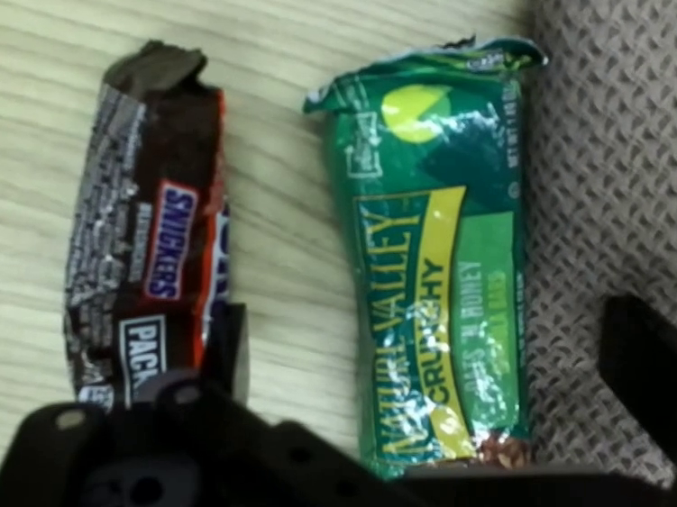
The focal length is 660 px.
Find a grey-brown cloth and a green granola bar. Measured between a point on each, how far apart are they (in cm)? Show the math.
Grey-brown cloth: at (657, 206), depth: about 15.2 cm
Green granola bar: at (432, 276), depth: about 15.0 cm
Offset across the image: about 5.5 cm
Depth offset = 15.2 - 15.0 = 0.2 cm
Straight-line distance = sqrt(offset across the image^2 + depth offset^2) = sqrt(5.5^2 + 0.2^2) = 5.5 cm
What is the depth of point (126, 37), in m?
0.16
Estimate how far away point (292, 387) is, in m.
0.18
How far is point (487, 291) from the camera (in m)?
0.15
